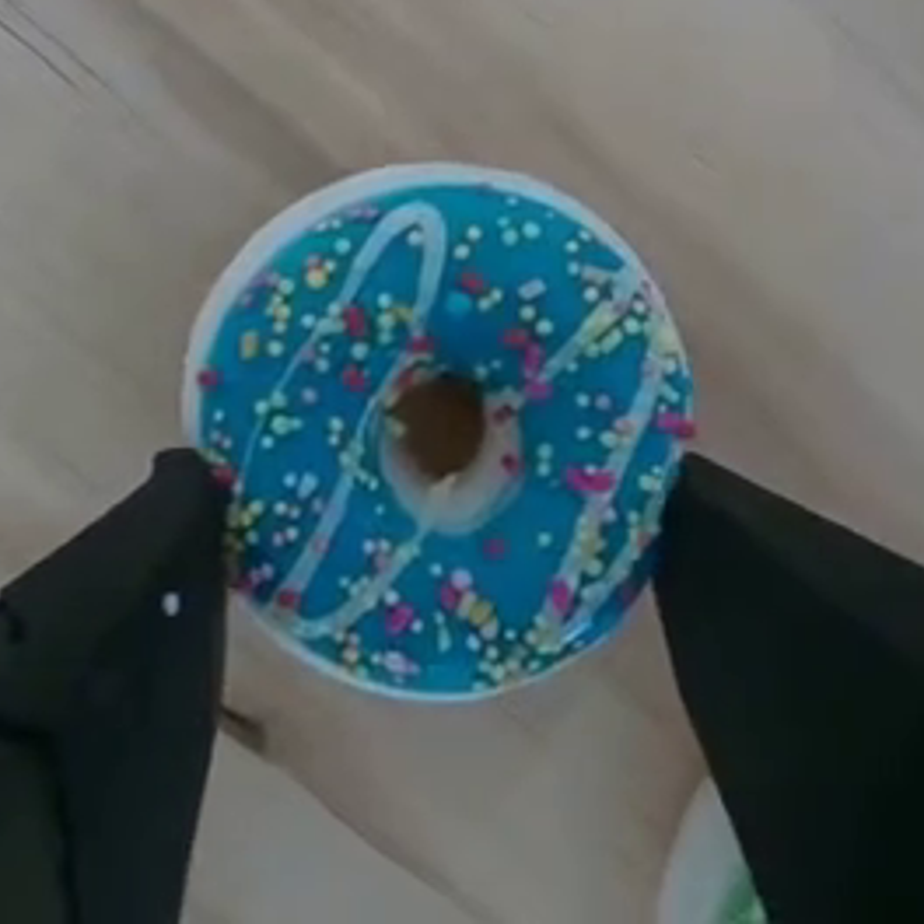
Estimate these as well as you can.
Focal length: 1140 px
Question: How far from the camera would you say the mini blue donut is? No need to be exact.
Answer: 4 inches

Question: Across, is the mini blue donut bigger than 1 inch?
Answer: yes

